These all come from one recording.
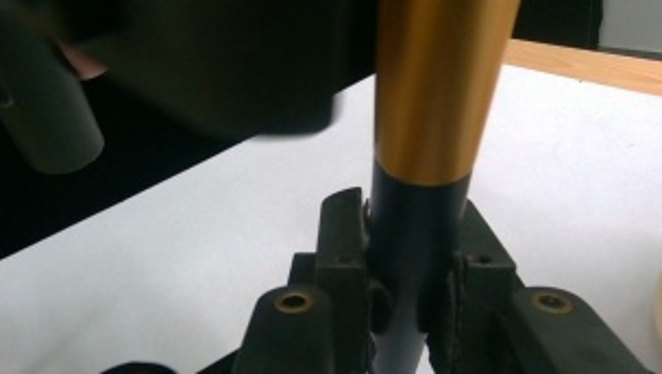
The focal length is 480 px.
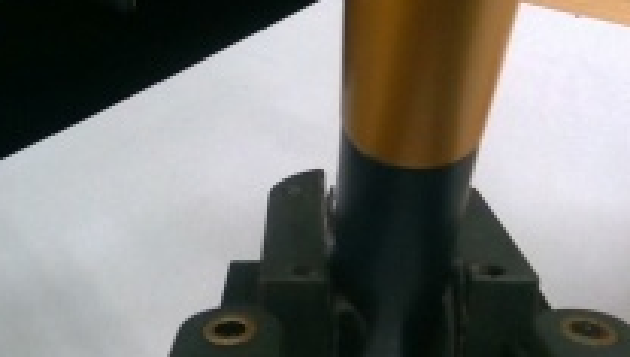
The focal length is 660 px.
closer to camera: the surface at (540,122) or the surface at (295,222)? The surface at (295,222) is the nearer one.
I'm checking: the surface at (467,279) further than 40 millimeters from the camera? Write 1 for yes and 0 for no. 1
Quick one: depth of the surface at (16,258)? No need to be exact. Depth: 352 millimeters.
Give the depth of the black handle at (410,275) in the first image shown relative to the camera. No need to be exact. The black handle at (410,275) in the first image shown sits about 79 millimeters away.
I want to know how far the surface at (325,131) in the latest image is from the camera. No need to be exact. Depth: 392 millimeters.
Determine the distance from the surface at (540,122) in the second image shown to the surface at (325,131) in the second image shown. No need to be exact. The distance is about 120 millimeters.
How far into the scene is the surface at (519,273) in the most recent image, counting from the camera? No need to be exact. The camera is 77 millimeters from the surface at (519,273) in the most recent image.
